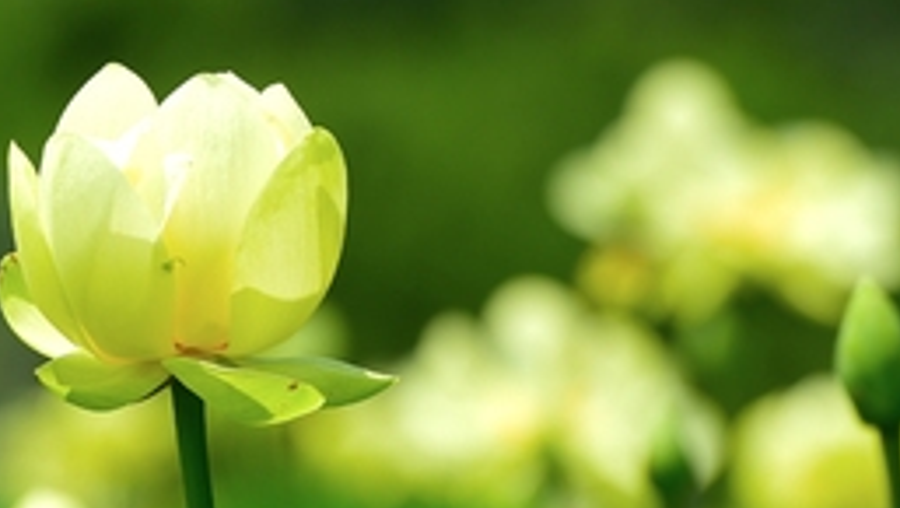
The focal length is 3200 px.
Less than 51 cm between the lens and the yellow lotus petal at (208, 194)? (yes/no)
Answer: no
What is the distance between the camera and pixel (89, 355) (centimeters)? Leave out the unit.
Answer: 123
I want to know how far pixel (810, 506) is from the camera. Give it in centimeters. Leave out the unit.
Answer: 202
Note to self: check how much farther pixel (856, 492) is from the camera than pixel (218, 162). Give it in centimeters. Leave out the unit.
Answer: 80
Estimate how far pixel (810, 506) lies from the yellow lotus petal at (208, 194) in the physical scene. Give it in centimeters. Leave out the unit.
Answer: 91
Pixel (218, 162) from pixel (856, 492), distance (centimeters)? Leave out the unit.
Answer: 91
